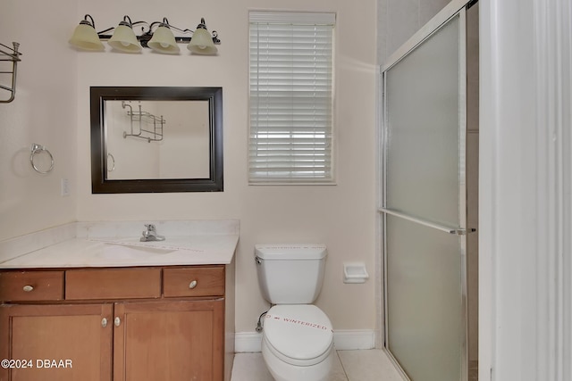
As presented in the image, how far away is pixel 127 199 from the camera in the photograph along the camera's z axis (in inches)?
78.9

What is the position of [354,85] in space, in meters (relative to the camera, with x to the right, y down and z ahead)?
(0.46, -0.70, 2.05)

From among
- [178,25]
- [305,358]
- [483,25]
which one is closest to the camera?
[483,25]

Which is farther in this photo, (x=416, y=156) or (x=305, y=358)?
(x=416, y=156)

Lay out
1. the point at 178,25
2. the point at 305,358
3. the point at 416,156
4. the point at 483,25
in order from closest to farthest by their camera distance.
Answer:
1. the point at 483,25
2. the point at 305,358
3. the point at 416,156
4. the point at 178,25

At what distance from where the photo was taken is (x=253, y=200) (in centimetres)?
204

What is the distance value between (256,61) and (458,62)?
1.22 metres

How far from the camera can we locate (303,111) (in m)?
2.05

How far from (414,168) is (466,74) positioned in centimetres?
55

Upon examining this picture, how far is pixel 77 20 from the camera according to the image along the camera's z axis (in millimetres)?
1961

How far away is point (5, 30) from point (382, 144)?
81.1 inches

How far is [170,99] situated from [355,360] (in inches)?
80.2

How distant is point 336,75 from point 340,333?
1.72 metres

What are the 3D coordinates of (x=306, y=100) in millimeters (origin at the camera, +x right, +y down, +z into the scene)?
(134, -600, 2049)

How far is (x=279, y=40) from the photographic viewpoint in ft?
6.68

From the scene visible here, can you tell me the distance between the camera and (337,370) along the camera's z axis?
184cm

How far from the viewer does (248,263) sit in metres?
2.04

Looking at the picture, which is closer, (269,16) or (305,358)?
(305,358)

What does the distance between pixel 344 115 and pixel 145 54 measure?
1.35 m

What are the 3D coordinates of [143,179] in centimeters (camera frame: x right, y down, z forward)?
(-92, -7, 200)

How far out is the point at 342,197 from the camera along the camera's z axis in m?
2.06

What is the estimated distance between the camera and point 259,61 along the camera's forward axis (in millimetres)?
2027
